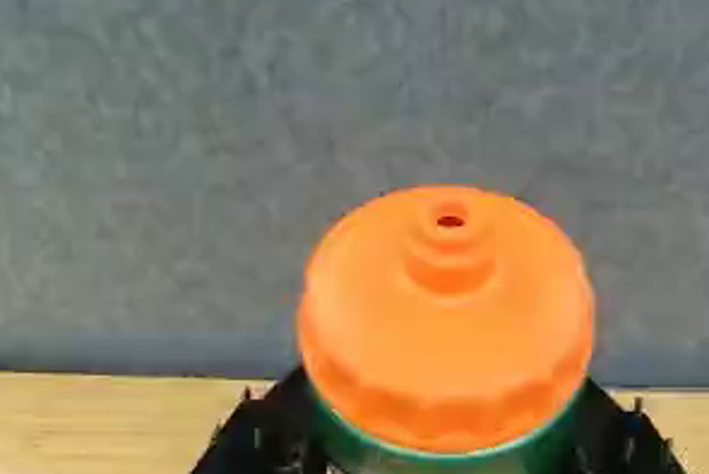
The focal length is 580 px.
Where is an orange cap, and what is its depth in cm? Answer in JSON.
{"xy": [448, 304], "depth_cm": 11.8}
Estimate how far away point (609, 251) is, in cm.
41.1
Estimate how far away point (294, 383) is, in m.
0.172
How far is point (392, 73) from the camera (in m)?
0.315
